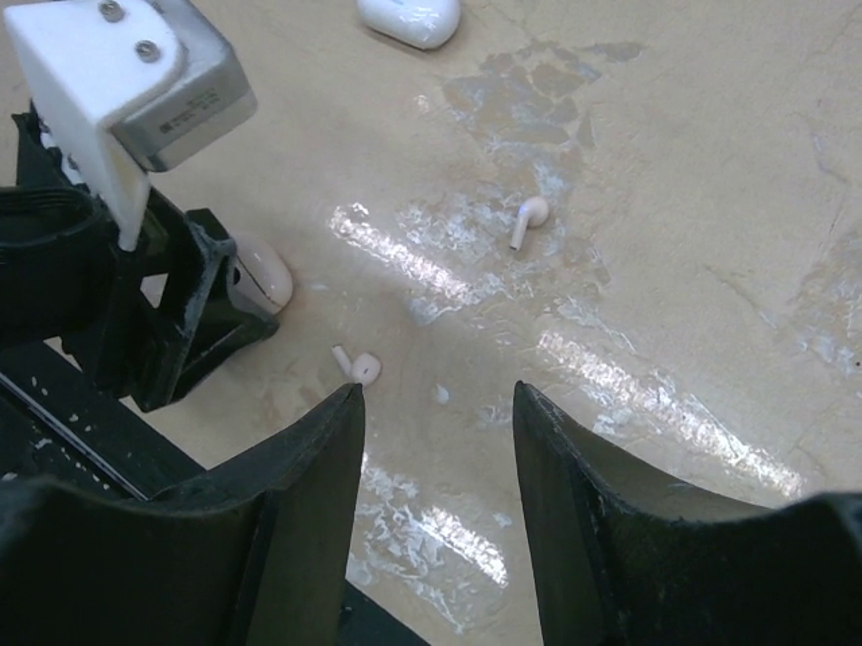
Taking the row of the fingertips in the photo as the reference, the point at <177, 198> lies above it.
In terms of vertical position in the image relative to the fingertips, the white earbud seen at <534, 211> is further up.
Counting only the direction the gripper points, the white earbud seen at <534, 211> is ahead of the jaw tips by 0.145 m.
